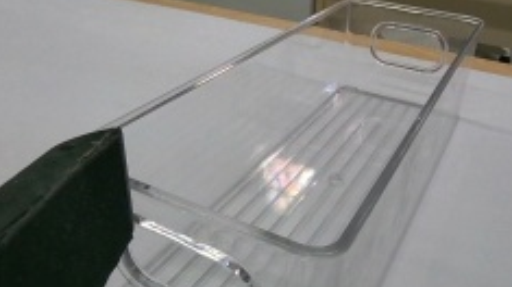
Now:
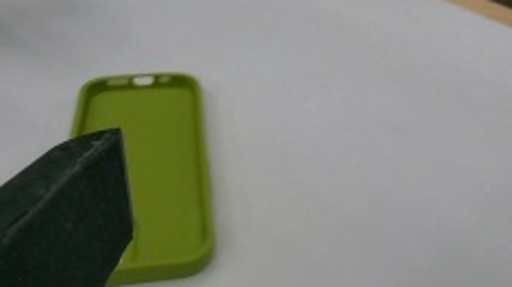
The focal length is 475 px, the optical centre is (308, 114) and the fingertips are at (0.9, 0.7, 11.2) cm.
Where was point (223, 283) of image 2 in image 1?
out of view
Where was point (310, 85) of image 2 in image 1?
[41, 86]
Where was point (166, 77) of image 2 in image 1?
out of view
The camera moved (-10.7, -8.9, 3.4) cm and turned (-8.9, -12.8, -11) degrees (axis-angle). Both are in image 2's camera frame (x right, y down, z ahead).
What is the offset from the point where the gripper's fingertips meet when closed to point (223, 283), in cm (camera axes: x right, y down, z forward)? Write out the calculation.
Same point in image 1: out of view, so can't triangulate
Estimated depth ≈ 21.7 cm
Right of the camera = (x - centre x) × depth / focal length = (223 - 308) × 21.7 / 475 = -3.9 cm
Down from the camera = (y - centre y) × depth / focal length = (283 - 114) × 21.7 / 475 = 7.7 cm
Offset = (right, down, depth) - fingertips = (-3.9, 7.7, 21.7) - (0.9, 0.7, 11.2) = (-4.8, 7.0, 10.5) cm
If I closed now, would that point be between the fingertips? no
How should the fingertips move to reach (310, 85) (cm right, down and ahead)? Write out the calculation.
Same point in image 1: (41, 86)
Lens distortion: small
Without the rotation = (41, 86) rotated by (8.9, 12.8, 11) degrees = (177, -21)
Parallax in x = 177 - 310 = -133 px
Pixels from centre = 177 - 308 = -131 px
Depth = (focal length × move right - pixels from centre × move ahead) / parallax = (475 × (-10.7) - (-131) × 3.4) / (-133) = (-5082.5 - (-445.4)) / (-133) = -4637.1 / (-133) = 34.9 cm
Right of the camera = (x - centre x) × depth / focal length = (310 - 308) × 34.9 / 475 = 0.1 cm
Down from the camera = (y - centre y) × depth / focal length = (85 - 114) × 34.9 / 475 = -2.1 cm
Offset = (right, down, depth) - fingertips = (0.1, -2.1, 34.9) - (0.9, 0.7, 11.2) = (-0.8, -2.8, 23.7) cm
If I closed now, would that point be between the fingertips? no
